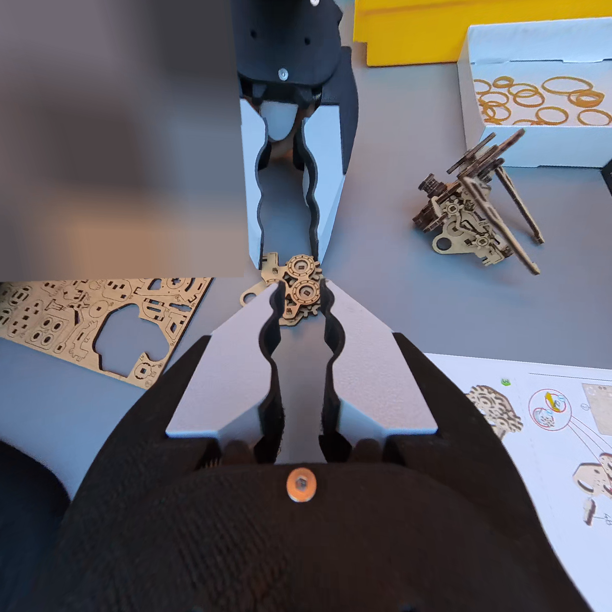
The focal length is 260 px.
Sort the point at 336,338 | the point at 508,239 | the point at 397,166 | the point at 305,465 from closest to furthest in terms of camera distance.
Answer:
the point at 305,465 < the point at 336,338 < the point at 508,239 < the point at 397,166

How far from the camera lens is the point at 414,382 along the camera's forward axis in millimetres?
76

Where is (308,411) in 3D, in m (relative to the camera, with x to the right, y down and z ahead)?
(0.001, 0.064, 0.156)

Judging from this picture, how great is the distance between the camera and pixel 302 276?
182mm

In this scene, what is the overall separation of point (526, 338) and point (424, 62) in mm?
356

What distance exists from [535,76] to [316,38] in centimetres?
29.7

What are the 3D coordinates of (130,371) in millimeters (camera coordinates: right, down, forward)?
(-122, 45, 178)

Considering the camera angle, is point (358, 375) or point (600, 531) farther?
point (600, 531)

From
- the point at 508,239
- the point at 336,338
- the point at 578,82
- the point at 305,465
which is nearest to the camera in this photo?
the point at 305,465

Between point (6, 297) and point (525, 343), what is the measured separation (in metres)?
0.393

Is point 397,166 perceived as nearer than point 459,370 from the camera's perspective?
No

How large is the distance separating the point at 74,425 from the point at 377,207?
273 millimetres

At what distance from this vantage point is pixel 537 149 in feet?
0.697

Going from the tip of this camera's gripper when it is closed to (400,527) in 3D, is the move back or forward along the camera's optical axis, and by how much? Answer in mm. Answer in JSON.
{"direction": "back", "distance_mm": 109}

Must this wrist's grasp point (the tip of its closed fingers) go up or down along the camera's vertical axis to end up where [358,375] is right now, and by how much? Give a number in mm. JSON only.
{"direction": "down", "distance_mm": 34}

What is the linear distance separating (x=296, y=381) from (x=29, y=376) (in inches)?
7.59

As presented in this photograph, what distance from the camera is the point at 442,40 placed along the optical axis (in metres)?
0.296

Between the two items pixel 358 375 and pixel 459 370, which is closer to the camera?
pixel 358 375

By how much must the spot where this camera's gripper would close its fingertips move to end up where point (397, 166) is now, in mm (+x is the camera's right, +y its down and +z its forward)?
(88, -119, 90)

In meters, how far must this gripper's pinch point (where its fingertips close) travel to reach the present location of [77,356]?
0.173

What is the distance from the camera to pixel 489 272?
0.608 feet

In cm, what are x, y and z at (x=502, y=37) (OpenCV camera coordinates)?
(21.6, -29.5, 28.1)

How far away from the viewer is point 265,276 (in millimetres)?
187

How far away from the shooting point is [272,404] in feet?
0.239

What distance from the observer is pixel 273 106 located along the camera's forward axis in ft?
0.570

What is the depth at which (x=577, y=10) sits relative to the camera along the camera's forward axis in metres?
0.262

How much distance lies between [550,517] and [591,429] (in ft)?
0.172
